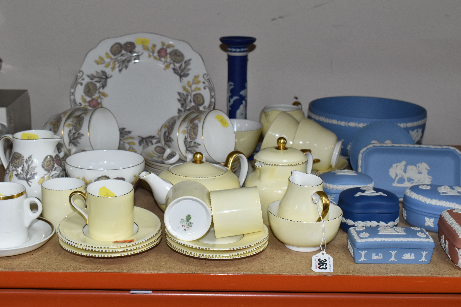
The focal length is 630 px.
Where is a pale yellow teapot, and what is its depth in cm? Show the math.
Pixel: (197, 175)
Endpoints: (140, 178), (247, 167)
Span in the image = sqrt((247 - 140)^2 + (178 - 167)^2) = 108 px
True span: about 13.9 cm
Depth = focal length * true span / span in the image = 630 * 13.9 / 108 = 81.1 cm
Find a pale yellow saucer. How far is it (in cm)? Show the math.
Pixel: (114, 250)
Endpoints: (61, 240), (161, 238)
Span in the image = sqrt((161 - 61)^2 + (240 - 238)^2) = 100 px
True span: about 11.8 cm
Depth = focal length * true span / span in the image = 630 * 11.8 / 100 = 74.3 cm
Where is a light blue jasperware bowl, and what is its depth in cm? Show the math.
Pixel: (365, 114)
Endpoints: (308, 113), (426, 118)
Span in the image = sqrt((426 - 308)^2 + (118 - 113)^2) = 118 px
True span: about 20.8 cm
Depth = focal length * true span / span in the image = 630 * 20.8 / 118 = 111.1 cm
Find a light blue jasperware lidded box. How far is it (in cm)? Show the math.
Pixel: (390, 245)
Endpoints: (347, 242), (433, 247)
Span in the image = sqrt((433 - 347)^2 + (247 - 242)^2) = 86 px
True span: about 10.2 cm
Depth = focal length * true span / span in the image = 630 * 10.2 / 86 = 74.7 cm
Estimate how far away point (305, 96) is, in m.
1.300
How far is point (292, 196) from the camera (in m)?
0.760
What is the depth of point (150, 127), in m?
1.178
